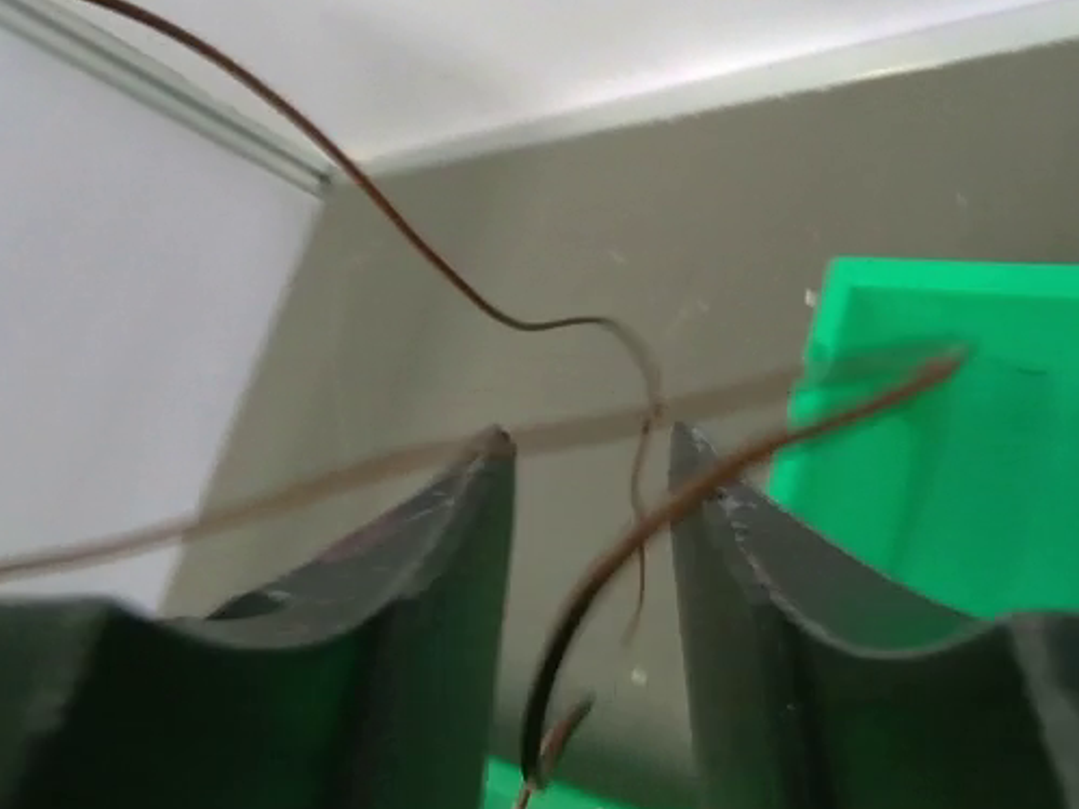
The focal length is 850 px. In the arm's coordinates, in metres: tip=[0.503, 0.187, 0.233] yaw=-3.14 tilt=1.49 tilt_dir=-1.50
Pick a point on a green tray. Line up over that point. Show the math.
Green tray: pixel (1049, 483)
Where the gripper would land: (997, 656)
Gap right in the image ≈ 0.033 m
Gap up in the image ≈ 0.052 m
Image right, in the arm's axes = (cos(yaw), sin(yaw)) = (cos(-3.14), sin(-3.14)) = (-1.000, -0.002)
Image up, in the arm's axes = (-sin(yaw), cos(yaw)) = (0.002, -1.000)
Move = gap right × image right + gap up × image up = 0.033 × (-1.000, -0.002) + 0.052 × (0.002, -1.000) = (-0.033, -0.052) m
New position = tip + move = (0.503, 0.187) + (-0.033, -0.052) = (0.470, 0.135) m
Distance to move = √((-0.033)² + (-0.052)²) = 0.062 m
Lined up already (within 0.02 m)? 0.062 ≥ 0.02, so no
